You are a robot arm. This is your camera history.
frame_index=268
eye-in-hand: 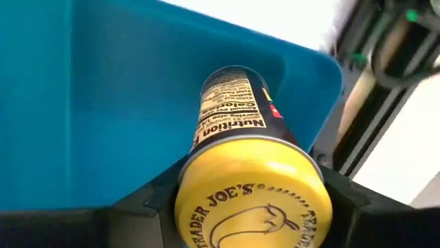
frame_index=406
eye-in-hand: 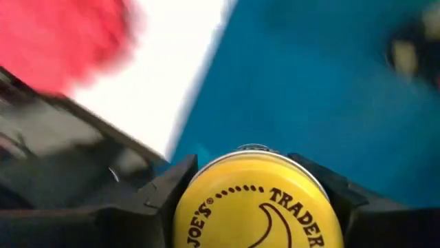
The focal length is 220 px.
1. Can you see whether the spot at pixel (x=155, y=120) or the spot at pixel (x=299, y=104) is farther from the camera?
the spot at pixel (x=155, y=120)
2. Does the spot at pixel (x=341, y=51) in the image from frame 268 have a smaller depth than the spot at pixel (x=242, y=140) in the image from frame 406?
yes
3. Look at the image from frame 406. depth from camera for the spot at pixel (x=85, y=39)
0.222 metres
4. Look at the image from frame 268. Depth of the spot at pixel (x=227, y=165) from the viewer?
0.061 metres
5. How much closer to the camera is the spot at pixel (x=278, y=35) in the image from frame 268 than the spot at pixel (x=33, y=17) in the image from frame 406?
0.037 metres
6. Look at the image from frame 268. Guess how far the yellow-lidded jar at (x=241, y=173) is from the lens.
0.060 metres
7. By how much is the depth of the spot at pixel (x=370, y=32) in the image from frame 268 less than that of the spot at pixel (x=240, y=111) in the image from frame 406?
0.062 metres
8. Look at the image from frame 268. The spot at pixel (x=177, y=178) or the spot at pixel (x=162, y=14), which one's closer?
the spot at pixel (x=177, y=178)
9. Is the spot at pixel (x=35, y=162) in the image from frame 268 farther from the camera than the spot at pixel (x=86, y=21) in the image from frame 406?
no
